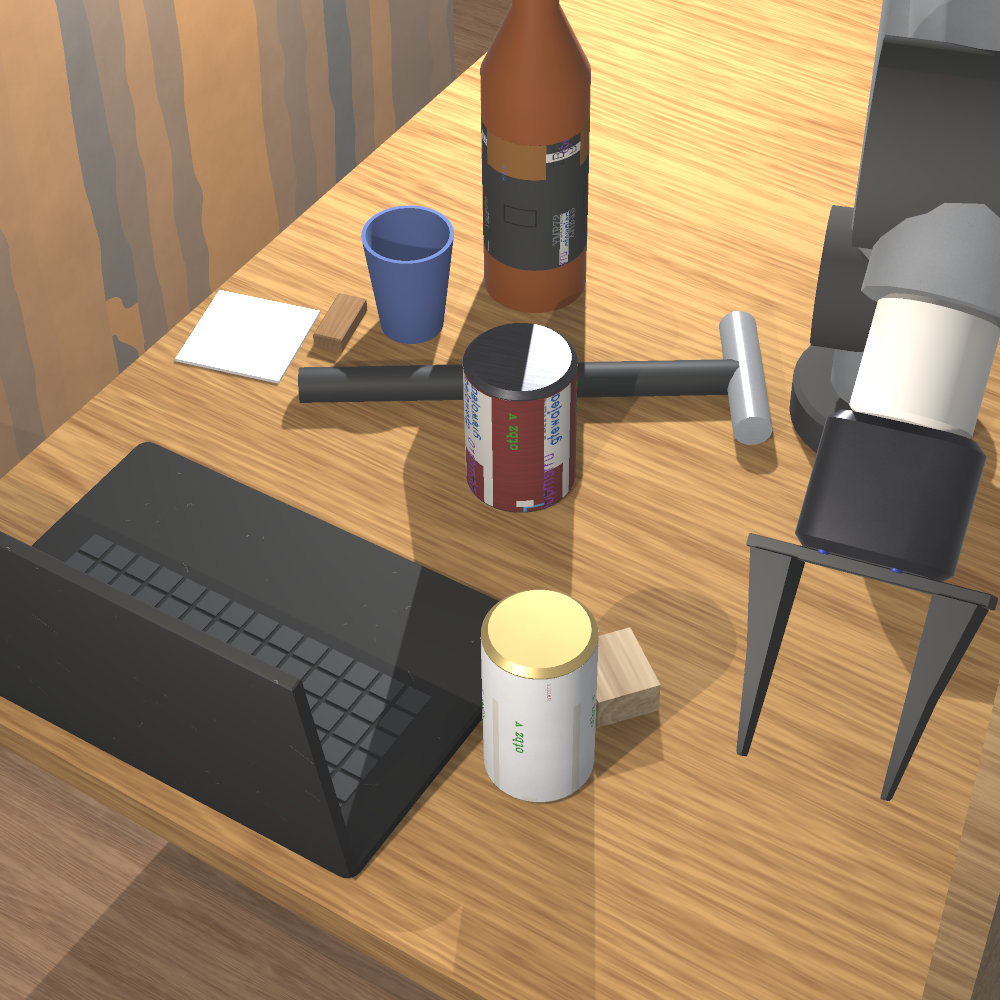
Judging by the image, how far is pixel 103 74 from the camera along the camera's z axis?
1882mm

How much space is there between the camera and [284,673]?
3.507 feet

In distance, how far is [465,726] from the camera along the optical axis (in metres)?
1.29

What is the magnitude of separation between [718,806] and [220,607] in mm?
339

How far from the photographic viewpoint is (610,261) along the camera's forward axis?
161.8cm

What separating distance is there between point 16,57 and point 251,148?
383mm

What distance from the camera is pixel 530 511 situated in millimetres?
1429

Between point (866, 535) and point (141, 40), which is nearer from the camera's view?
point (866, 535)

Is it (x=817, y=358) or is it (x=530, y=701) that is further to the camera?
(x=817, y=358)

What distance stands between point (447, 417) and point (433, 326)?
0.08m

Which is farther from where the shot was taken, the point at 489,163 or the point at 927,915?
the point at 489,163

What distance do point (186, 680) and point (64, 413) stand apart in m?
0.95

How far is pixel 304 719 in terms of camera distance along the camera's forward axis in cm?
108.8

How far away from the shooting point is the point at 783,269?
5.280ft

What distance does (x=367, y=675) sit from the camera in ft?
4.33

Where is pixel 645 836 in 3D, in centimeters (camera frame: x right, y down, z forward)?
(8.5, 19.6, 125.0)

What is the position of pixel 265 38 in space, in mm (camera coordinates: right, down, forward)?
(-226, -445, 2072)
